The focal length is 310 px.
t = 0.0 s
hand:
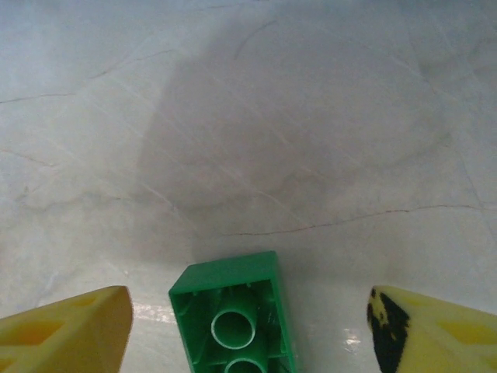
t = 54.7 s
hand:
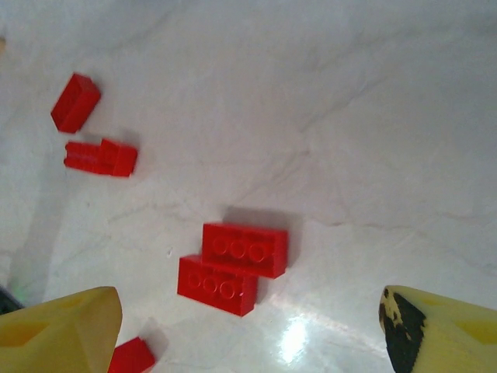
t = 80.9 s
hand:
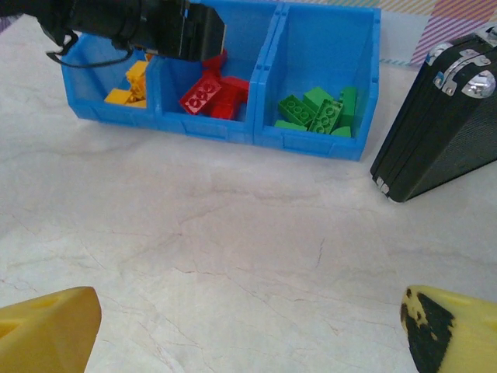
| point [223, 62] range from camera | 57.6 centimetres |
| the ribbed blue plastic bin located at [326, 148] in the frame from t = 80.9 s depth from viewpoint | 42.1 centimetres |
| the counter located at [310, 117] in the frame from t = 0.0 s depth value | 9.9 centimetres |
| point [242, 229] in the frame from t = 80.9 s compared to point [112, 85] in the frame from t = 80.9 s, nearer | point [242, 229] in the frame from t = 80.9 s |
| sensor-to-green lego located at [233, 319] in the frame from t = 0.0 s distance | 9.7 centimetres |
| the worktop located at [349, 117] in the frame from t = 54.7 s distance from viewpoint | 20.6 centimetres |
